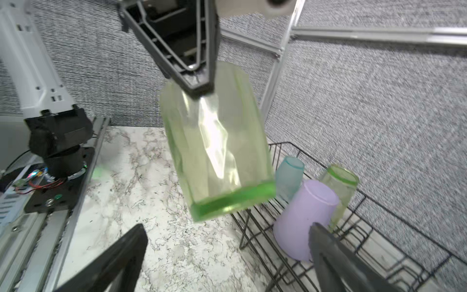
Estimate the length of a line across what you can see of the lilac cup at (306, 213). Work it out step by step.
Physical size ~ 14.4 cm
Endpoints: (286, 253), (322, 183)
Size in pixels = sqrt((322 - 286)**2 + (253 - 183)**2) = 79 px
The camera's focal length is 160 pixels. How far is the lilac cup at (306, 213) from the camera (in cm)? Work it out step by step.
Depth = focal length * physical size / size in pixels = 160 * 14.4 / 79 = 29.2 cm
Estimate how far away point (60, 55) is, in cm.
51.4
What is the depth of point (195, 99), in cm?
10.3
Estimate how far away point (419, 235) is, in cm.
43.3
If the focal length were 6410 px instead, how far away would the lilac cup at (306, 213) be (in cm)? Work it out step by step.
Depth = focal length * physical size / size in pixels = 6410 * 14.4 / 79 = 1168.4 cm
